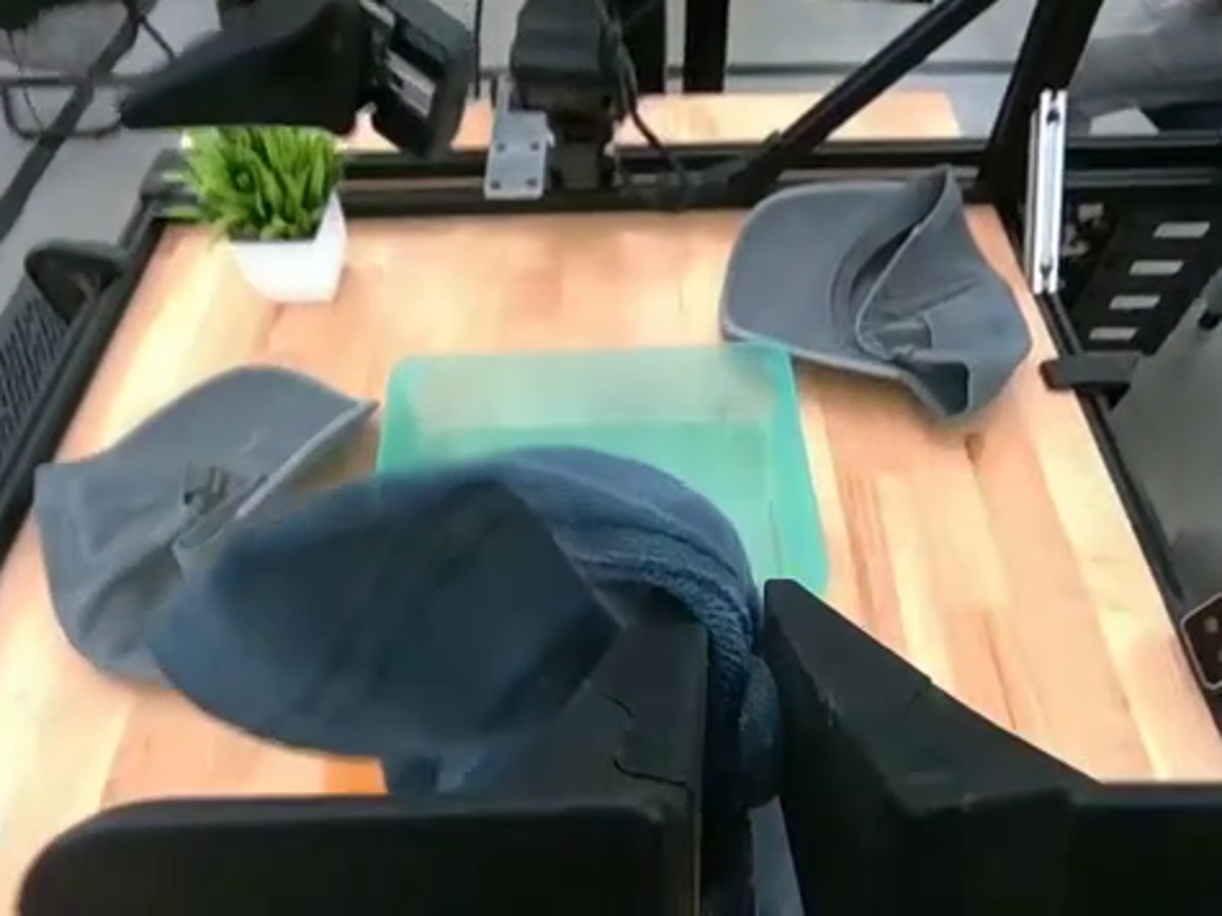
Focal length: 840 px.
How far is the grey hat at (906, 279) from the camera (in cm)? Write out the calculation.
Physical span ≈ 22.2 cm
Edge pixels: (746, 217), (1024, 325)
Span in the image = sqrt((1024 - 746)^2 + (325 - 217)^2) = 298 px
Depth = focal length * physical span / span in the image = 840 * 22.2 / 298 = 62.6 cm
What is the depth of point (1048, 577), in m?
0.513
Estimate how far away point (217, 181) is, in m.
0.553
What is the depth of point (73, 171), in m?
2.206
